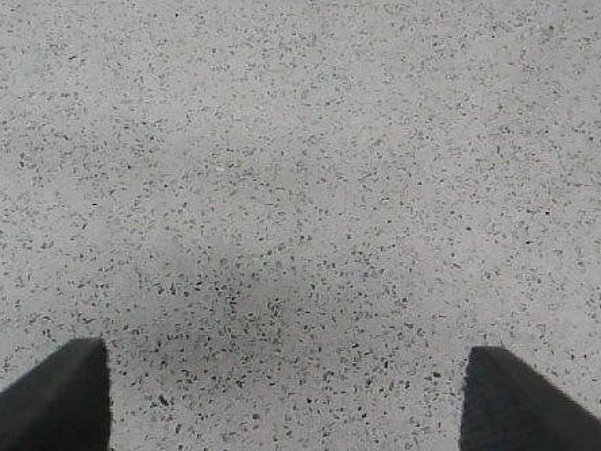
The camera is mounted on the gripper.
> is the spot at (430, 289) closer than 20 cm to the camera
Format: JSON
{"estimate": false}
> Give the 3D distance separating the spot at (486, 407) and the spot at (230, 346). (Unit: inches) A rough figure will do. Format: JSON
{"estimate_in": 8}
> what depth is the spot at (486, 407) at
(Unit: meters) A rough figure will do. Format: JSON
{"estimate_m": 0.10}
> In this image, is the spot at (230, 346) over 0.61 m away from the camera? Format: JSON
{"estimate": false}
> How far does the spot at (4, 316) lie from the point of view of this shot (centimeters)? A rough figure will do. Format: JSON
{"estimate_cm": 30}
